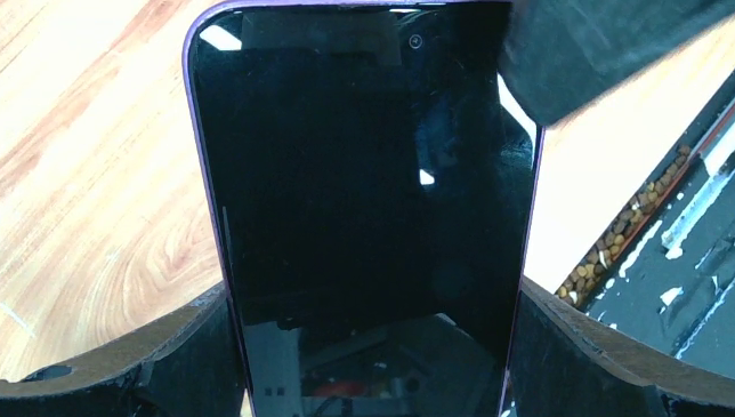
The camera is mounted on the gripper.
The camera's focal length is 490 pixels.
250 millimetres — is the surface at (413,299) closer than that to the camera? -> yes
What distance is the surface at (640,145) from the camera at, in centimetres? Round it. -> Close to 29 centimetres.
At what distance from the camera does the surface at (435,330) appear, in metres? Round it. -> Somewhere near 0.12 metres.
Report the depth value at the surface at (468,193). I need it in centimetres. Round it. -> Maybe 10 centimetres.
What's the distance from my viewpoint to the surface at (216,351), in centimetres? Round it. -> Approximately 10 centimetres.
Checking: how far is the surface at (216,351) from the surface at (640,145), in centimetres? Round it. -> I'd say 28 centimetres.
